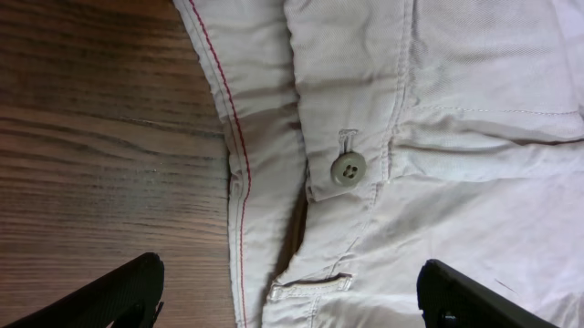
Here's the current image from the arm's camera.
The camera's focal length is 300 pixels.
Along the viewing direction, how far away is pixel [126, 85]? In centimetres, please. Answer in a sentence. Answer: Pixel [126, 85] appears at a camera distance of 11.2 cm.
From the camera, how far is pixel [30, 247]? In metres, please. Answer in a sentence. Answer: Measured from the camera, pixel [30, 247] is 0.141 m away.
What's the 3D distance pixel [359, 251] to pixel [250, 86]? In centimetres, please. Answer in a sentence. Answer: The distance separating pixel [359, 251] and pixel [250, 86] is roughly 12.0 cm.
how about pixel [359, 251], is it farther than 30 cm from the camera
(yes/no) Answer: no
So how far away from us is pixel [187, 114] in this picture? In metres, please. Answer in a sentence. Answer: In camera coordinates, pixel [187, 114] has a depth of 0.123 m.
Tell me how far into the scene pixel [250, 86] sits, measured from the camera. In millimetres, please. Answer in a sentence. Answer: The range from the camera to pixel [250, 86] is 123 mm.
